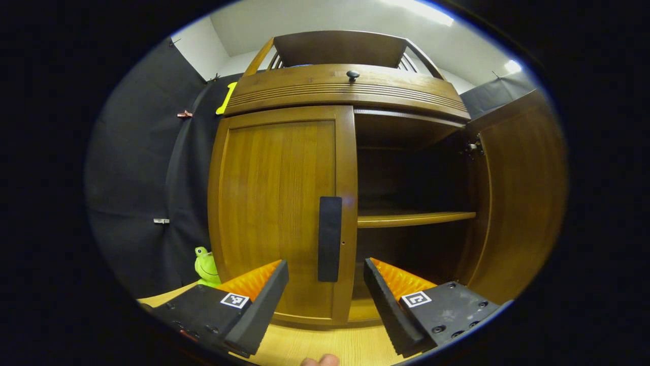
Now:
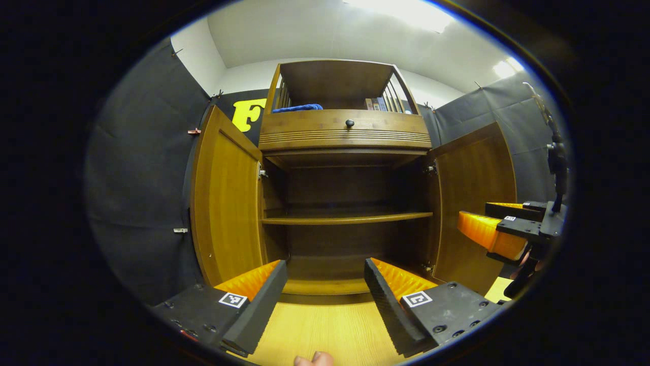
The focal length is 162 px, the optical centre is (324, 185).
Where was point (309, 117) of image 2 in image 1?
[295, 72]
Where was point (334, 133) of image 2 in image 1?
[330, 87]
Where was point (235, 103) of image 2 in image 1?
[230, 85]
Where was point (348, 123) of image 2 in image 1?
[351, 74]
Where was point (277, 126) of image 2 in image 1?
[253, 85]
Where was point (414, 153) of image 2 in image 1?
[448, 123]
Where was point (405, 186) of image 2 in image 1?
[430, 177]
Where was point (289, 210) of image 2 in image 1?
hidden
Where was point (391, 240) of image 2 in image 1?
[405, 246]
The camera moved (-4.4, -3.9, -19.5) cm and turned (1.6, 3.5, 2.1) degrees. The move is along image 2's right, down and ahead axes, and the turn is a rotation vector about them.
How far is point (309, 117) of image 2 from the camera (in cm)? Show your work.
Same point in image 1: (295, 72)
Lens distortion: too large to triangulate
Depth by eye ≈ 49.8 cm
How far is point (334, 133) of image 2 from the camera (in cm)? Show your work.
Same point in image 1: (330, 87)
Lens distortion: too large to triangulate
Depth by eye ≈ 48.4 cm
